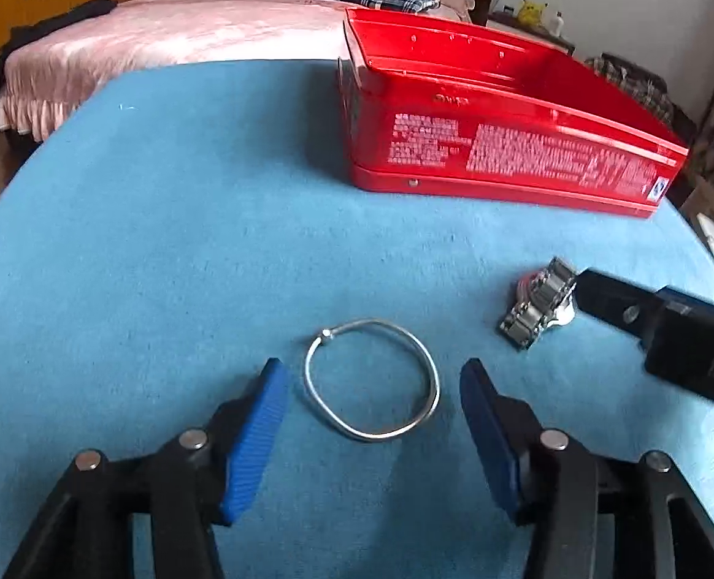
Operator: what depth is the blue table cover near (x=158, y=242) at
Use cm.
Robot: roughly 16.0 centimetres
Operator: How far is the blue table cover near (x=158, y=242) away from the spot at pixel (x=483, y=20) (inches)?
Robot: roughly 84.8 inches
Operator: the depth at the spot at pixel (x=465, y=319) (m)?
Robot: roughly 0.151 metres
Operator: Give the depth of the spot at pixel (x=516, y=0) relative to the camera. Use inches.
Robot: roughly 62.6 inches
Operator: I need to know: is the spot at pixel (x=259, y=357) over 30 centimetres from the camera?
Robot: no
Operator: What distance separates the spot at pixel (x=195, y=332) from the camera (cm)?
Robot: roughly 13.3 centimetres
